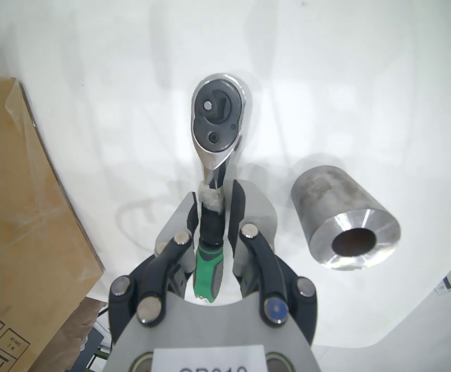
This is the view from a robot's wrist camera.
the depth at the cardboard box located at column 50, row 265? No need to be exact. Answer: Depth: 16 centimeters.
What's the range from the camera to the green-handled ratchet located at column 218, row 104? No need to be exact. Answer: Looks like 8 centimeters.
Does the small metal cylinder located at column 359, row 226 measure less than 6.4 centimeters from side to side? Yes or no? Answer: Yes.
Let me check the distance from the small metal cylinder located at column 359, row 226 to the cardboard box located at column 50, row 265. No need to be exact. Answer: Best guess: 25 centimeters.
